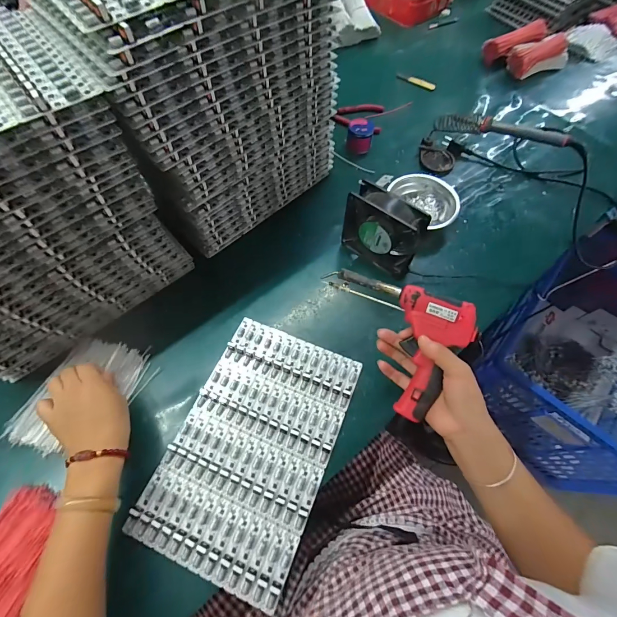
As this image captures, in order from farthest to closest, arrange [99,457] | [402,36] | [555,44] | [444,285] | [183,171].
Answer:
[402,36] → [555,44] → [444,285] → [183,171] → [99,457]

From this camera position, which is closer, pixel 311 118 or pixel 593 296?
pixel 311 118

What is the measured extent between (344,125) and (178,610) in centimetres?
81.4

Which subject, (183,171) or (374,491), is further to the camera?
(374,491)

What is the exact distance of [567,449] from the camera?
88.4 cm

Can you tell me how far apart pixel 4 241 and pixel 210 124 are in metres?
0.256

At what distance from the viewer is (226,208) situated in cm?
52.2

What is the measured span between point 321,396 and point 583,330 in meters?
1.286

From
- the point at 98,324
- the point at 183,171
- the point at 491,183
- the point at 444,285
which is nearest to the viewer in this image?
the point at 183,171

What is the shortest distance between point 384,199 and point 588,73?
809 mm

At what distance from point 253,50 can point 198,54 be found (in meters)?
0.070

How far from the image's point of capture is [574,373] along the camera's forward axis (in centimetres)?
114.0

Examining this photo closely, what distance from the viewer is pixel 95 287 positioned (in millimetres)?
447

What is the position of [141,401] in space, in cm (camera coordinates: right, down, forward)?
(-23.1, 12.9, 45.5)

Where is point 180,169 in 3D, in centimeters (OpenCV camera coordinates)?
(-15.9, -17.4, 41.1)

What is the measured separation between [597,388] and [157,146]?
148.0 cm

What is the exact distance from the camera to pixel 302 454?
1.392 ft

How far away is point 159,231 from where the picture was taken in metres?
0.455

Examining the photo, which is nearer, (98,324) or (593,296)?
(98,324)

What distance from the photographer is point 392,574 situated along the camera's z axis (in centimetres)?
26.3

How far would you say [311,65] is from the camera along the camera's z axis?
44.6 centimetres

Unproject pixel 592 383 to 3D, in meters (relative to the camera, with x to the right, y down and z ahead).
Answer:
(0.970, 0.258, 1.131)

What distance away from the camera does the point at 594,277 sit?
1161 millimetres
